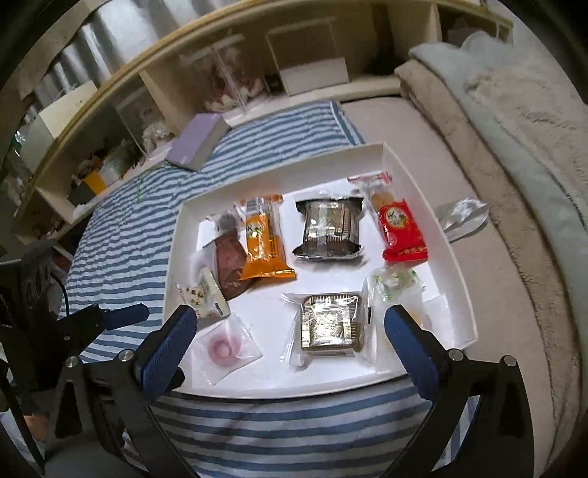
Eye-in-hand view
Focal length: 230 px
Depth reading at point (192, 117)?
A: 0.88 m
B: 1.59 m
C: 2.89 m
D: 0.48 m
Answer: D: 0.48 m
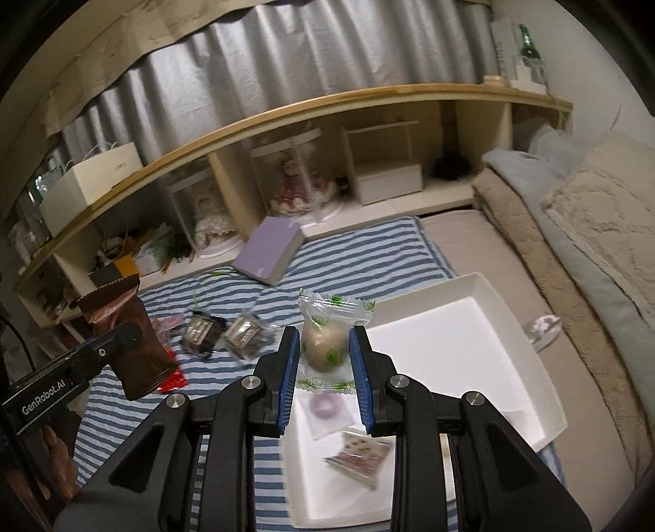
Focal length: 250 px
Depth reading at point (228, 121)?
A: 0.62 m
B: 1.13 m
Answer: A: 0.62 m
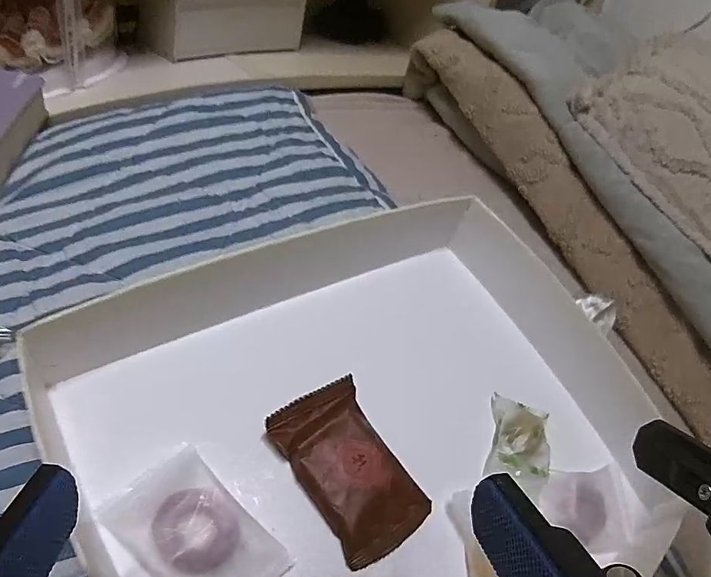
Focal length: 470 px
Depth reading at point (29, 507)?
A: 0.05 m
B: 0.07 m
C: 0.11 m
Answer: B: 0.07 m
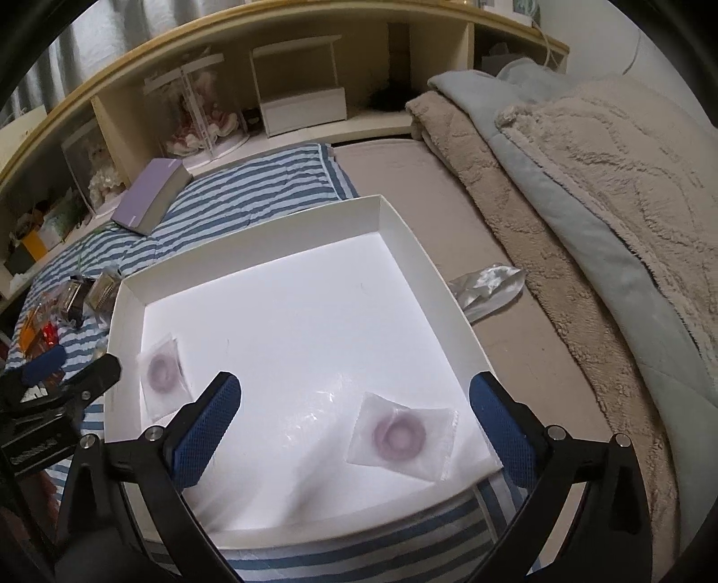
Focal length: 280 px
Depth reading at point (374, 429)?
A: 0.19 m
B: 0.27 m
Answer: A: 0.19 m
